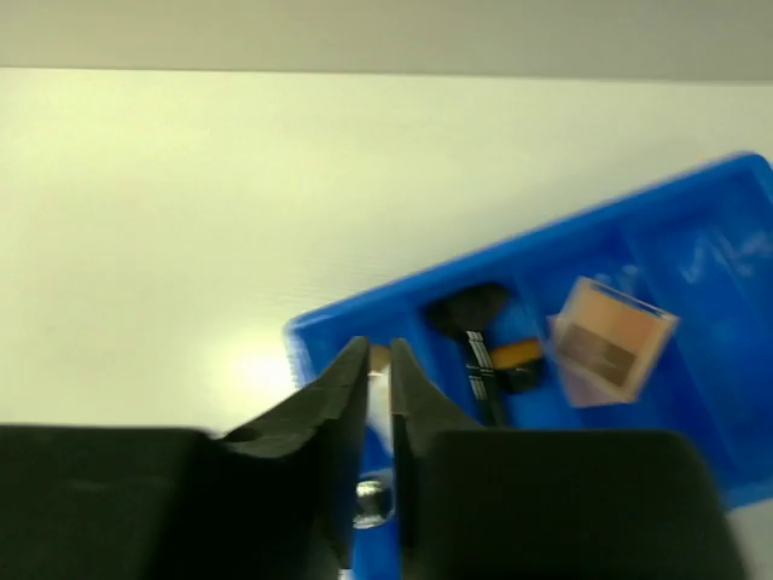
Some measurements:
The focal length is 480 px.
the blue bin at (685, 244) left-right relation to gripper = Right
axial distance tip to the blue bin = 18.7 cm
